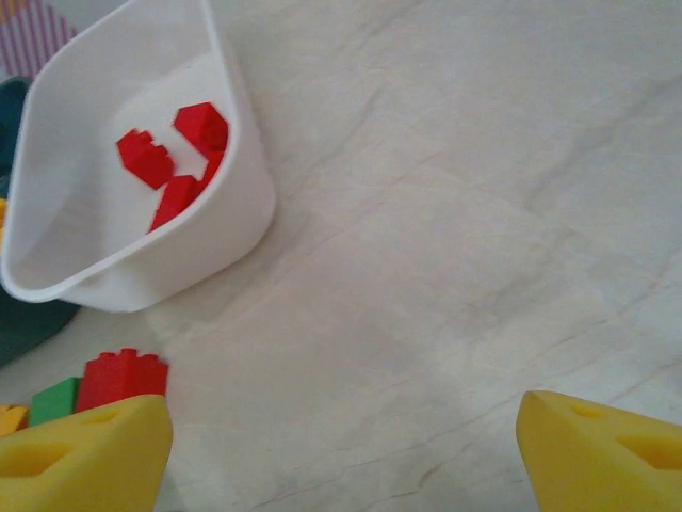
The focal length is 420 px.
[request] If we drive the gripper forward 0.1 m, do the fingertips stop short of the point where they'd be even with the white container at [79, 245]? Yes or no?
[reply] yes
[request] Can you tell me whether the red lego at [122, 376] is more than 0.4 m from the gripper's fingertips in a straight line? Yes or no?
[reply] no
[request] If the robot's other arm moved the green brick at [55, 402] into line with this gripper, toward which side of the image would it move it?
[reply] right
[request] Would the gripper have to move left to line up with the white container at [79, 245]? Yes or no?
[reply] yes
